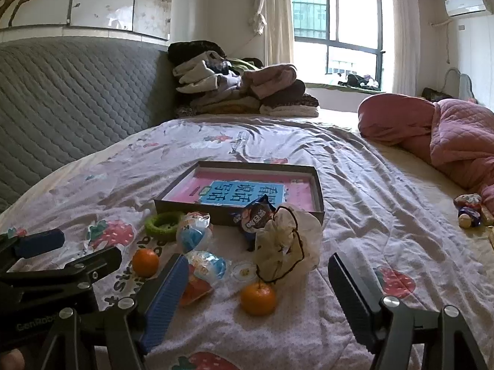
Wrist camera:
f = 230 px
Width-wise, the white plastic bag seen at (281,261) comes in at 84 mm.
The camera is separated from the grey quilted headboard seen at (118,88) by 904 mm.
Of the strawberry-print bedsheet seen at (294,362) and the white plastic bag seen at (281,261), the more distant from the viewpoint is the white plastic bag.
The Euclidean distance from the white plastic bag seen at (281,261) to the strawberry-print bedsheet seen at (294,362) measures 124 mm.
